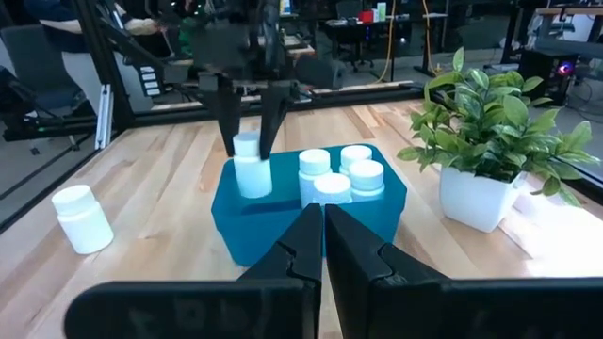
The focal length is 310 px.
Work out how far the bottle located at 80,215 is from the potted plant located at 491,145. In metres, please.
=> About 0.419 m
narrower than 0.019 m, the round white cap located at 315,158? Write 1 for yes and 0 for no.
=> 0
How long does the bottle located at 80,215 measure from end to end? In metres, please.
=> About 0.078 m
